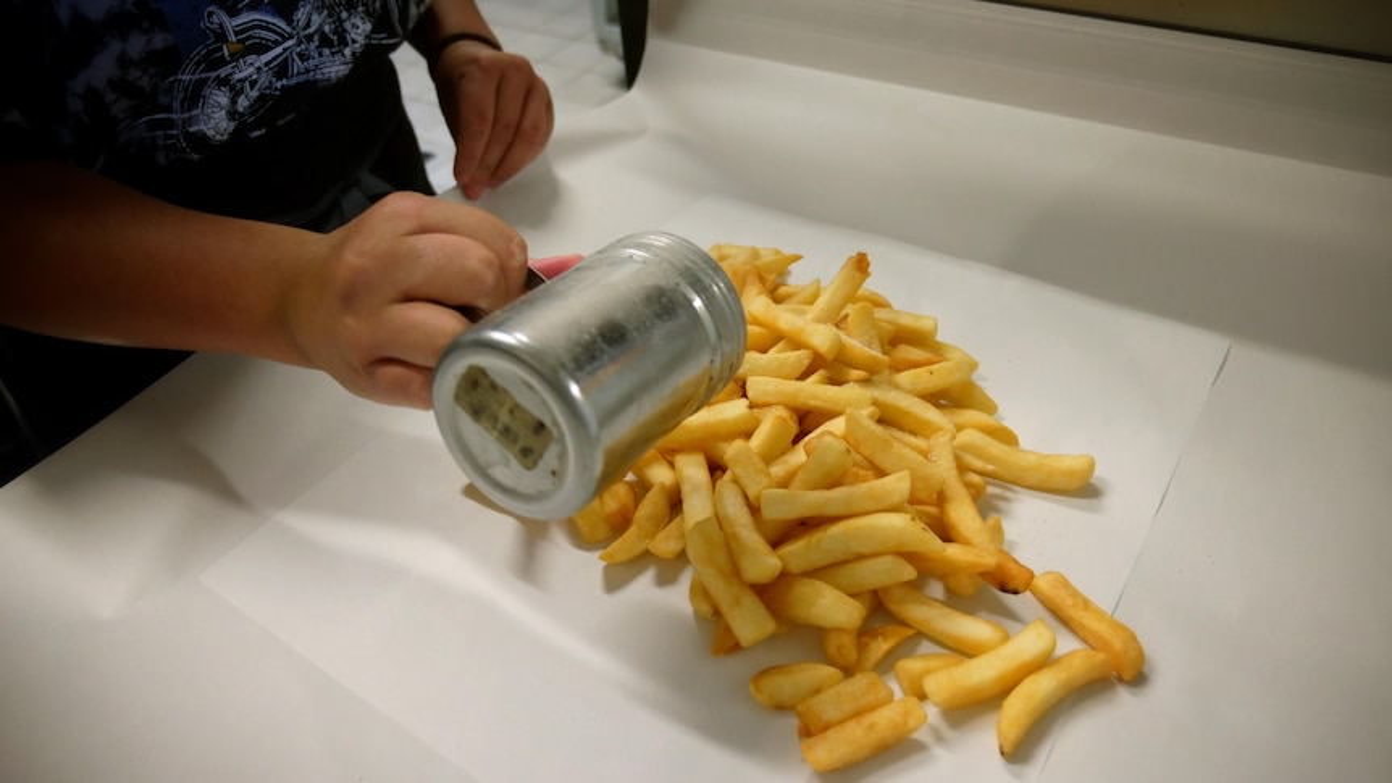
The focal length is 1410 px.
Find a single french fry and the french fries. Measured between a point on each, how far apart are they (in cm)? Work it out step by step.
Single french fry: at (856, 541), depth ≈ 63.4 cm
French fries: at (859, 522), depth ≈ 63.4 cm
Offset in the image plane ≈ 0.9 cm
Depth offset = 63.4 − 63.4 = 0.0 cm
Straight-line distance = √(offset in the image plane² + depth offset²) = √(0.9² + 0.0²) = 0.9 cm
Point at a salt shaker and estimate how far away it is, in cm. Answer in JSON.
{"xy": [588, 373], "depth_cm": 50.5}
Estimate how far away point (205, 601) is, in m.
0.68
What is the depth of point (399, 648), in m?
0.66
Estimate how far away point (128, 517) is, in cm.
72.3
